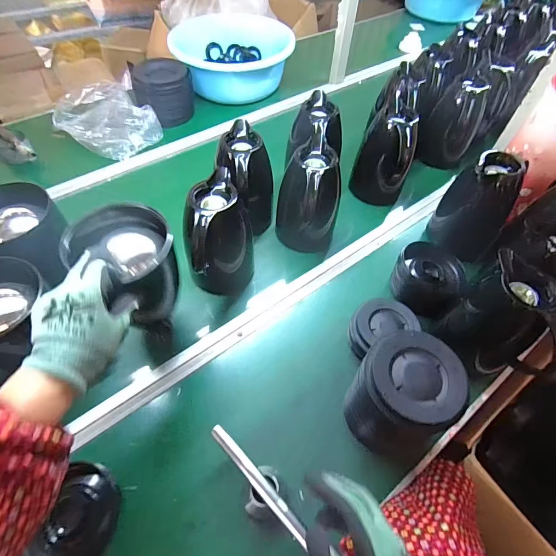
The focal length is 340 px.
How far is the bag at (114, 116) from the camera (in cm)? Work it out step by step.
Opposite edges: (69, 93), (150, 146)
Physical size ≈ 26.3 cm
Size in pixels = √((150 − 69)² + (146 − 93)²) = 97 px
Depth = focal length × physical size / size in pixels = 340 × 26.3 / 97 = 92.2 cm
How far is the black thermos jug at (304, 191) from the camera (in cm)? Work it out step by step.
Opposite edges: (320, 130), (296, 251)
Physical size ≈ 24.7 cm
Size in pixels = √((320 − 296)² + (251 − 130)²) = 123 px
Depth = focal length × physical size / size in pixels = 340 × 24.7 / 123 = 68.3 cm
